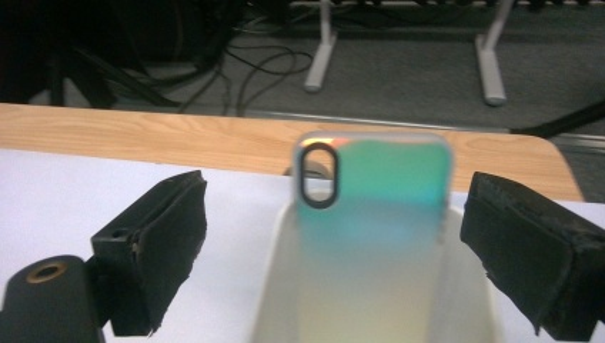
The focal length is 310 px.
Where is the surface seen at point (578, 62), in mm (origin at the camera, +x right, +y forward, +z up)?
(1237, 1378, 485)

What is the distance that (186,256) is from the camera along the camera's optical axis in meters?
0.08

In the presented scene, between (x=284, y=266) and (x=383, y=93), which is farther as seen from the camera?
(x=383, y=93)

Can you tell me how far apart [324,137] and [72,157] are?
1.070 feet

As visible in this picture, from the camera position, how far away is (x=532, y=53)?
1.44 meters

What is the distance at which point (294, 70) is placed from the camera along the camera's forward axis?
1521 millimetres

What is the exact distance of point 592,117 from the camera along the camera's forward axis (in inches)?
37.36

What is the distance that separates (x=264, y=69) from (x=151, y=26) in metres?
0.52

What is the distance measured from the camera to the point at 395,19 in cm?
174.2

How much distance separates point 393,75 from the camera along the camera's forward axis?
1433 mm

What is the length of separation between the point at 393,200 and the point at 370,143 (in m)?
0.03

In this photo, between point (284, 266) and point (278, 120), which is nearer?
point (284, 266)

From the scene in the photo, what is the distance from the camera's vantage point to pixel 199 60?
1.54 m

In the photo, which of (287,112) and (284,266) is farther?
(287,112)

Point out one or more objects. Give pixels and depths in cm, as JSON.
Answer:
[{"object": "iridescent phone case", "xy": [371, 207], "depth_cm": 14.8}]

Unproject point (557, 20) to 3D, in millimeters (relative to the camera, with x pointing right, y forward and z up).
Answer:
(1315, 1588, 772)

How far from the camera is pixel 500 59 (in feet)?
4.72

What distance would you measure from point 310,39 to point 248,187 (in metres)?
1.58
